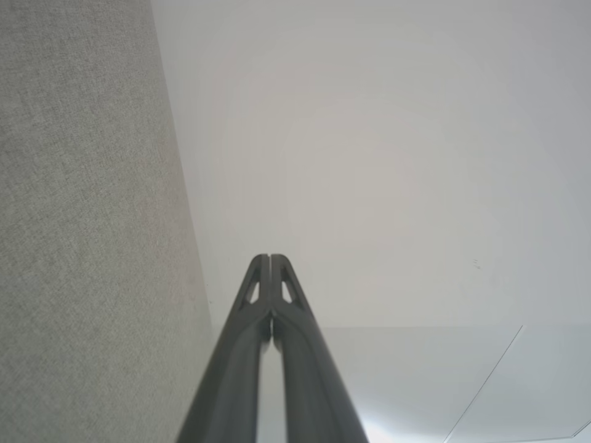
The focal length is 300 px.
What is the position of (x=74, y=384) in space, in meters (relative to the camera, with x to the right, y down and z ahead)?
(-0.143, 0.107, 0.184)

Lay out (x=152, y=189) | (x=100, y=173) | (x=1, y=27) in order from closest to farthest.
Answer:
(x=1, y=27) → (x=100, y=173) → (x=152, y=189)

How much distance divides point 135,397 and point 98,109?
0.794 ft

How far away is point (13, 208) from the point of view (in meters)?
0.139

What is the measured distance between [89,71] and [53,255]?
5.02 inches

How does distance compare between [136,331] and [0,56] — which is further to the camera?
[136,331]

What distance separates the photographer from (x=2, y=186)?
0.133 m

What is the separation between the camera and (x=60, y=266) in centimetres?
17.1

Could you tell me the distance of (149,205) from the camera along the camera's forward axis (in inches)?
11.00

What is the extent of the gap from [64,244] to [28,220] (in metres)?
0.029

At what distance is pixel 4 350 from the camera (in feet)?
0.448

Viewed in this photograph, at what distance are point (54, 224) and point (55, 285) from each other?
0.036m

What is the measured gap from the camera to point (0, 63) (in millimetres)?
127

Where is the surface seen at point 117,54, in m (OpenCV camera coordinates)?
(-0.146, -0.137, 0.231)

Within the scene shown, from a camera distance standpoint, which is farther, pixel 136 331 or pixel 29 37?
pixel 136 331

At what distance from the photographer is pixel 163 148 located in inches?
12.82

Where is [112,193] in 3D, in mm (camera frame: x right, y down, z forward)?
(-140, -21, 219)

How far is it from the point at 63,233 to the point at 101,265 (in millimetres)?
44

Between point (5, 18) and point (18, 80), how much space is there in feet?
0.096

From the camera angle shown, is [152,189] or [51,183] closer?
[51,183]

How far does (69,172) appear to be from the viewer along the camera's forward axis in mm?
176

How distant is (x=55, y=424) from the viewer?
0.556ft

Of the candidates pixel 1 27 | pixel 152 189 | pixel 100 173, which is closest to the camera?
pixel 1 27
